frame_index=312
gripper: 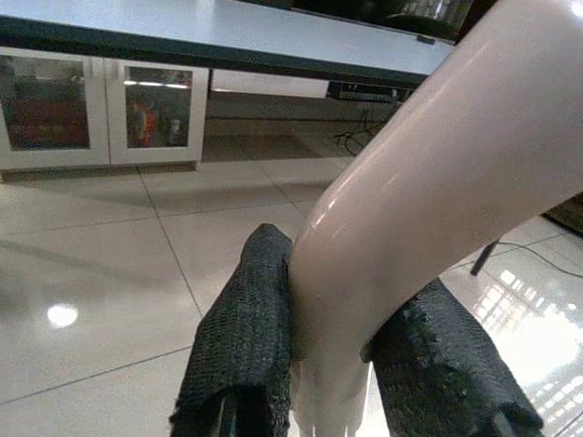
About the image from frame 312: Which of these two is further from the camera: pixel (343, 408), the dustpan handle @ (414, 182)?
My answer is pixel (343, 408).
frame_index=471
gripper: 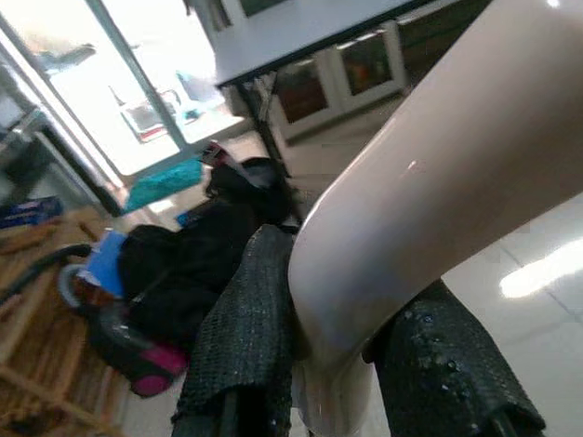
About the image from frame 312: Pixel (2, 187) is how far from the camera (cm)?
I'd say 116.6 cm.
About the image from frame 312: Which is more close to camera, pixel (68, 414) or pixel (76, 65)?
Looks like pixel (68, 414).
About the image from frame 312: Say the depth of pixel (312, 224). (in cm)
I'd say 6.9 cm.
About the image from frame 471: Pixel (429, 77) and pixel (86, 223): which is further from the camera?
I think pixel (86, 223).
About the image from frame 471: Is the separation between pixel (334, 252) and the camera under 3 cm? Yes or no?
No.
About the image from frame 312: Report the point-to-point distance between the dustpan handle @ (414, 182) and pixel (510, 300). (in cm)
Roughly 136.3 cm.
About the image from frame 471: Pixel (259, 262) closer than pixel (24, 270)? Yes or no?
Yes.
